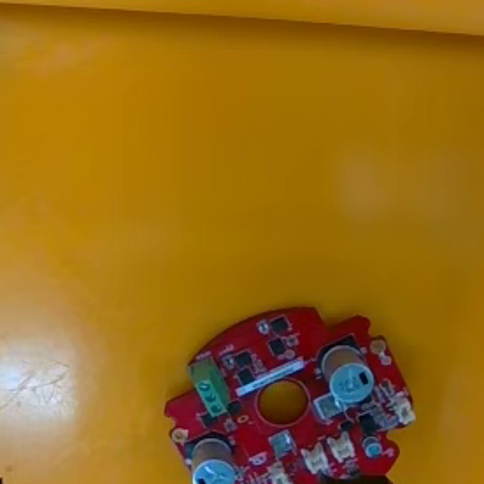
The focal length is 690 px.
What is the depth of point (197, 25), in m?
0.218
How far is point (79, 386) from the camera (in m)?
0.265
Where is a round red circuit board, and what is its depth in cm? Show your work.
Position in the image: (265, 446)
Edges: (186, 466), (395, 361)
Size in the image = sqrt((395 - 186)^2 + (466 - 361)^2) = 234 px
Real size: about 8.9 cm
Depth = focal length * real size / size in the image = 690 * 8.9 / 234 = 26.2 cm
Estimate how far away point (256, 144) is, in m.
0.234
